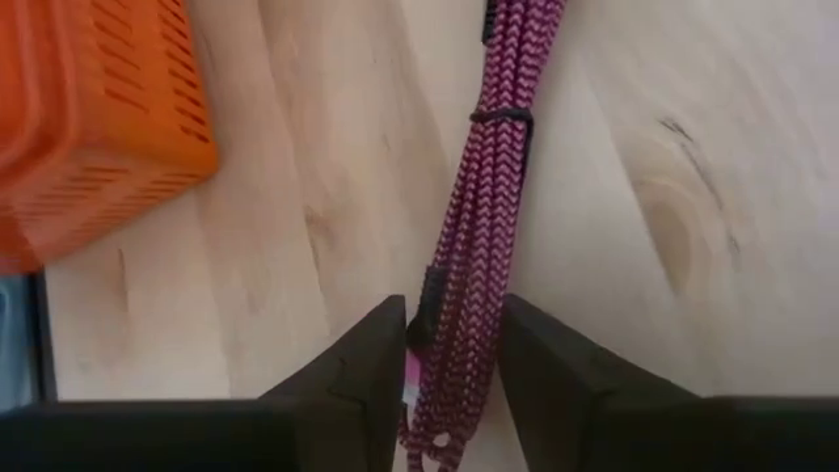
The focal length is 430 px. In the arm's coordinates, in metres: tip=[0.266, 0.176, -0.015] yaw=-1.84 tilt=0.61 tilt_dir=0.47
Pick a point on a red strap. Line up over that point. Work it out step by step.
Red strap: at (473, 255)
Where the gripper would land: (456, 310)
Offset right in the image ≈ 0.009 m
Offset up in the image ≈ 0.014 m
Image right, in the arm's axes = (cos(yaw), sin(yaw)) = (cos(-1.84), sin(-1.84)) = (-0.266, -0.964)
Image up, in the arm's axes = (-sin(yaw), cos(yaw)) = (0.964, -0.266)
Move = offset right * image right + offset up * image up = 0.009 * (-0.266, -0.964) + 0.014 * (0.964, -0.266) = (0.011, -0.012) m
New position = tip + move = (0.266, 0.176) + (0.011, -0.012) = (0.277, 0.164) m
Distance to move = sqrt(0.011^2 + (-0.012)^2) = 0.016 m
Lined up already (within 0.02 m)? 0.016 < 0.02, so yes
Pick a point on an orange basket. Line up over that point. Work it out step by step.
Orange basket: at (106, 137)
Where the gripper would land: (456, 310)
Offset right in the image ≈ -0.078 m
Offset up in the image ≈ 0.044 m
Image right, in the arm's axes = (cos(yaw), sin(yaw)) = (cos(-1.84), sin(-1.84)) = (-0.266, -0.964)
Image up, in the arm's axes = (-sin(yaw), cos(yaw)) = (0.964, -0.266)
Move = offset right * image right + offset up * image up = -0.078 * (-0.266, -0.964) + 0.044 * (0.964, -0.266) = (0.063, 0.063) m
New position = tip + move = (0.266, 0.176) + (0.063, 0.063) = (0.329, 0.239) m
Distance to move = sqrt(0.063^2 + 0.063^2) = 0.089 m
Lined up already (within 0.02 m)? 0.089 >= 0.02, so no
